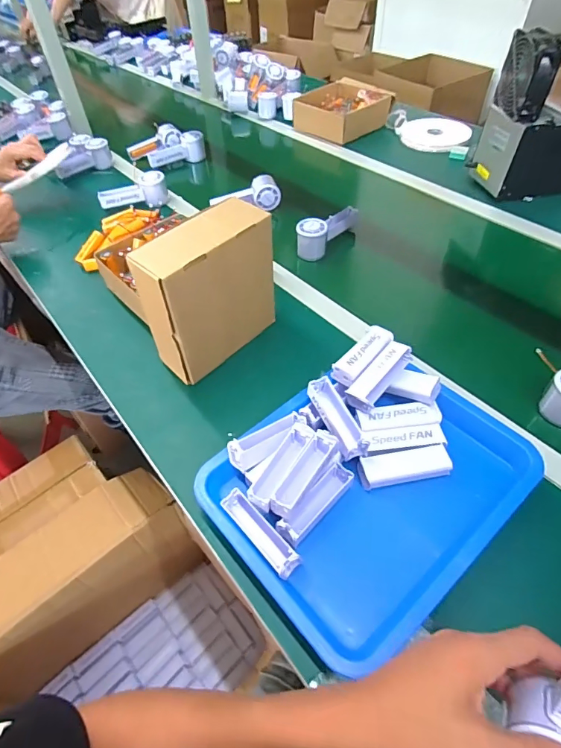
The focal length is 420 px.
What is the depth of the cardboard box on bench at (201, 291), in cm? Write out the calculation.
Edge pixels: (137, 297), (271, 219)
True size ≈ 21.7 cm
Size in the image = sqrt((271 - 137)^2 + (297 - 219)^2) = 155 px
Distance from the camera = focal length * true size / size in the image = 420 * 21.7 / 155 = 58.8 cm
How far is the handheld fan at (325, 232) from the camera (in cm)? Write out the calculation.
Edge pixels: (296, 237), (357, 220)
True size ≈ 12.2 cm
Size in the image = sqrt((357 - 296)^2 + (237 - 220)^2) = 63 px
Distance from the camera = focal length * true size / size in the image = 420 * 12.2 / 63 = 81.3 cm
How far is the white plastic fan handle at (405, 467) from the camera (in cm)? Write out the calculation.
Edge pixels: (359, 474), (450, 458)
True size ≈ 10.8 cm
Size in the image = sqrt((450 - 359)^2 + (474 - 458)^2) = 92 px
Distance from the camera = focal length * true size / size in the image = 420 * 10.8 / 92 = 49.3 cm
